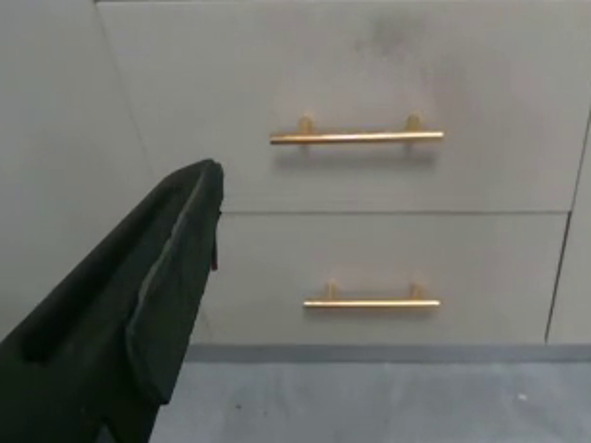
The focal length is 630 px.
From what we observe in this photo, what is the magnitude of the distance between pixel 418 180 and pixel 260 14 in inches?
8.51

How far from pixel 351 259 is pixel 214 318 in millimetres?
219

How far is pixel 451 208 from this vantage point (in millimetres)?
629

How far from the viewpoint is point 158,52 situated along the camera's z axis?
55.4 cm

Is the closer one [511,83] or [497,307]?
[511,83]

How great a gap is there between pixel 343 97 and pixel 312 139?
1.87 inches

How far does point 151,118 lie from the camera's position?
608 millimetres

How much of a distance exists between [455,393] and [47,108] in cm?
55.6

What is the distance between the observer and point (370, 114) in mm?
564

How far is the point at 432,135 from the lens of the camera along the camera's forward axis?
0.550 m

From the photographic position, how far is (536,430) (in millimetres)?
733

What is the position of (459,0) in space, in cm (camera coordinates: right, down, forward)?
(12.7, -17.4, 47.5)

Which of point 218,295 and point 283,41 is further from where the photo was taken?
point 218,295

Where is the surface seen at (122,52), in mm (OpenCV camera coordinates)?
(-143, -143, 561)

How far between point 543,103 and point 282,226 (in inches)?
11.81

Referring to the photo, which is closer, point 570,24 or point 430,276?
point 570,24

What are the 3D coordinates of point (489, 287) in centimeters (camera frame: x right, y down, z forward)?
(22.5, 7.8, 71.1)

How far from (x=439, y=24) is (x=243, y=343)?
1.695ft

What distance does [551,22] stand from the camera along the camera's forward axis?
0.472m

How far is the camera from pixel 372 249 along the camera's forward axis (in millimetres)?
690

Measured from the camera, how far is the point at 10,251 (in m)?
0.788
